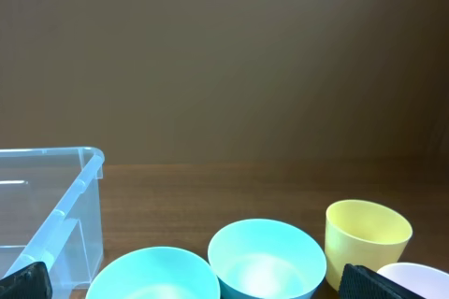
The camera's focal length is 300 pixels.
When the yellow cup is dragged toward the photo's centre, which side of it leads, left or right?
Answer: left
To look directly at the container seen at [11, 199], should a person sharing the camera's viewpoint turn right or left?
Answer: left
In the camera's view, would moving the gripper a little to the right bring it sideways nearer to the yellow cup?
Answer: yes
